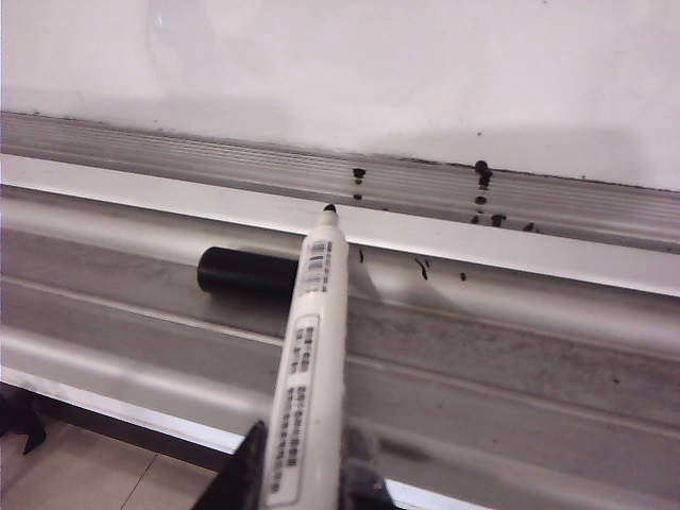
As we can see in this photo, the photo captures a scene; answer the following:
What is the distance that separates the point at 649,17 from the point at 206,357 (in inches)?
5.23

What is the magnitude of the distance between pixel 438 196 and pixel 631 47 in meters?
0.06

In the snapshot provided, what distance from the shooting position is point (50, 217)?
19.0 cm

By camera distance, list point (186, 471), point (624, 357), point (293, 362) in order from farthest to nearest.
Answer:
point (186, 471)
point (624, 357)
point (293, 362)

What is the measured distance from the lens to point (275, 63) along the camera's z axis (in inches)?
5.25

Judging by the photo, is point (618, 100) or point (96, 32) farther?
point (96, 32)

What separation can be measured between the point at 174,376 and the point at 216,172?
0.07 meters

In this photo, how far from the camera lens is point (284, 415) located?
0.10 m

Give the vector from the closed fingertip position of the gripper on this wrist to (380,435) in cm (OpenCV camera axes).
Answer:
(1.7, -0.2, 0.4)

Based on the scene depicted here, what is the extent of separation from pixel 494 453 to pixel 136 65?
0.15 metres

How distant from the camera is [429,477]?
0.355ft

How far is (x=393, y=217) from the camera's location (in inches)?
5.88

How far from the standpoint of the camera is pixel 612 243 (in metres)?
0.13

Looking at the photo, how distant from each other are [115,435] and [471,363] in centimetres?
132.2

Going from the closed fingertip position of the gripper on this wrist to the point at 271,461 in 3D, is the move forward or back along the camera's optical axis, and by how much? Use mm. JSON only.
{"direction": "back", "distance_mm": 20}

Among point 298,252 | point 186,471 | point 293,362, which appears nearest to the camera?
point 293,362

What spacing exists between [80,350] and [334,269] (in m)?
0.08

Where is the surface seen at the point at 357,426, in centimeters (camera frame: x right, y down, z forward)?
(0.3, 4.2, 11.7)

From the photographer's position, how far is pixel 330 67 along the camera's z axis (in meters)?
0.13

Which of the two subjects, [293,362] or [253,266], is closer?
[293,362]

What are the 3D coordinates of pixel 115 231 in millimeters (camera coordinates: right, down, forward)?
(-87, -9, 183)

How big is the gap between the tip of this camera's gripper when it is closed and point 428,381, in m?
0.04

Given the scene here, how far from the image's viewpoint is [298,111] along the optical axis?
141mm

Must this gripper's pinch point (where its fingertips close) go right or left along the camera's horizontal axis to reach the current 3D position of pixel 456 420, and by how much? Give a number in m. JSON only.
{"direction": "right", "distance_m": 0.036}

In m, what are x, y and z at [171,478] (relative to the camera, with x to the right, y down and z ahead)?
(-0.407, 0.520, 1.128)

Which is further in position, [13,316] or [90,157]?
[90,157]

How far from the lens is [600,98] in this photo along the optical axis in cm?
11.3
